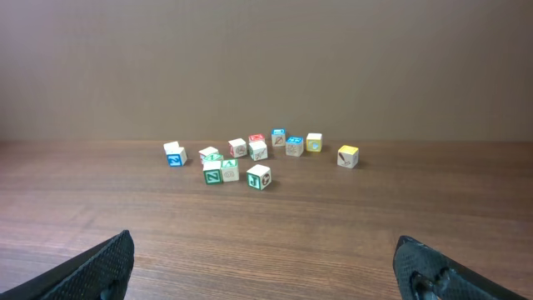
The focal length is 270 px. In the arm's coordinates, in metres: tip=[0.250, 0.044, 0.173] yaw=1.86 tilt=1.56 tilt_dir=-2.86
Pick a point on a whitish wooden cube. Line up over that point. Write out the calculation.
Whitish wooden cube: at (258, 174)
Spot straight below the gripper: below the image
Offset right in the image ≈ -0.022 m
Offset up in the image ≈ 0.323 m
Image right, in the arm's axes = (cos(yaw), sin(yaw)) = (cos(1.86), sin(1.86)) = (-0.285, 0.958)
Image up, in the arm's axes = (-sin(yaw), cos(yaw)) = (-0.958, -0.285)
Move = offset right × image right + offset up × image up = -0.022 × (-0.285, 0.958) + 0.323 × (-0.958, -0.285) = (-0.303, -0.113) m
Goal = tip + move = (0.250, 0.044) + (-0.303, -0.113) = (-0.053, -0.069) m
Length of the move = √((-0.303)² + (-0.113)²) = 0.323 m
Lined up already (within 0.02 m)? 0.323 ≥ 0.02, so no
